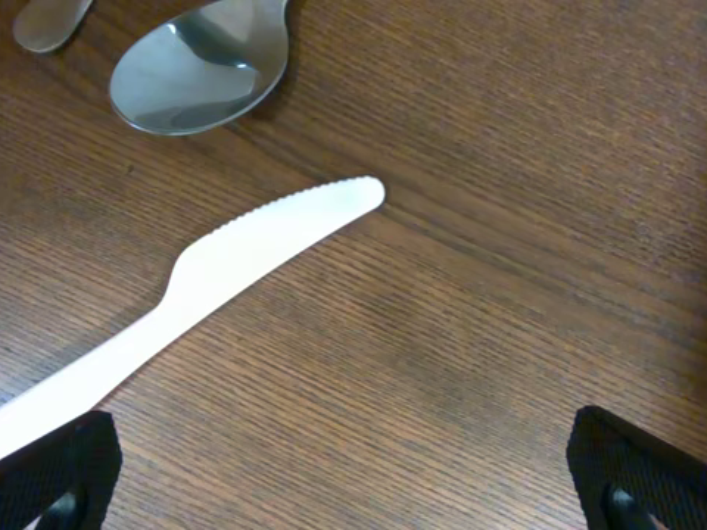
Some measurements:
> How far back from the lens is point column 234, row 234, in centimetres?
16 centimetres
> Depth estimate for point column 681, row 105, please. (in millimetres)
165 millimetres
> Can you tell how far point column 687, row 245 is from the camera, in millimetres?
163 millimetres
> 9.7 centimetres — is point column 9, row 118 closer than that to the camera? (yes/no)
no
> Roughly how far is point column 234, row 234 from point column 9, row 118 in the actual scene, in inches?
4 inches
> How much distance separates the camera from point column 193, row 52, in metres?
0.15 metres
